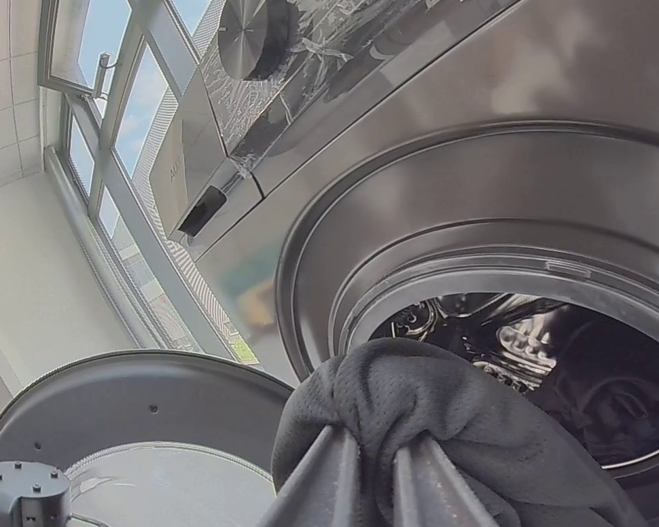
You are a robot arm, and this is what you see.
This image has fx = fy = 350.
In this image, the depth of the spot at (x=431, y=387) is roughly 8.0 cm.
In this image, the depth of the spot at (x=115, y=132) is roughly 225.6 cm.
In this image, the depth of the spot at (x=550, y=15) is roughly 9.4 cm.
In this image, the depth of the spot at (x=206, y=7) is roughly 124.8 cm.
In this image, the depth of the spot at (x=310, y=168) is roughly 21.0 cm.
